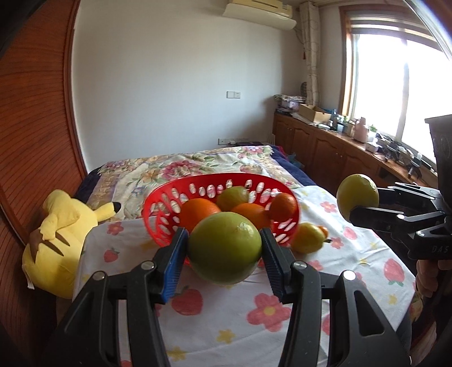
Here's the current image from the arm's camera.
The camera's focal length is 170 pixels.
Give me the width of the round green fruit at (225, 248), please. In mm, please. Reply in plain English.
The span of the round green fruit at (225, 248) from edge to edge is 44 mm.
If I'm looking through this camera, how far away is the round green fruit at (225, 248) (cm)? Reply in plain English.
The distance from the camera to the round green fruit at (225, 248) is 8.8 cm.
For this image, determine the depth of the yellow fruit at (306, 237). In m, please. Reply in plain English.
The yellow fruit at (306, 237) is at a depth of 0.267 m.
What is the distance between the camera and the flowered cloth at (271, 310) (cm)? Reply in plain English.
Along the camera's viewing axis, the flowered cloth at (271, 310) is 20.2 cm out.
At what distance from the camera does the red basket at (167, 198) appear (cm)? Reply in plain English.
Looking through the camera, the red basket at (167, 198) is about 30.9 cm away.
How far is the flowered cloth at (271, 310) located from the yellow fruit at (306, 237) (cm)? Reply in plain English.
The real-world distance between the flowered cloth at (271, 310) and the yellow fruit at (306, 237) is approximately 13.7 cm.
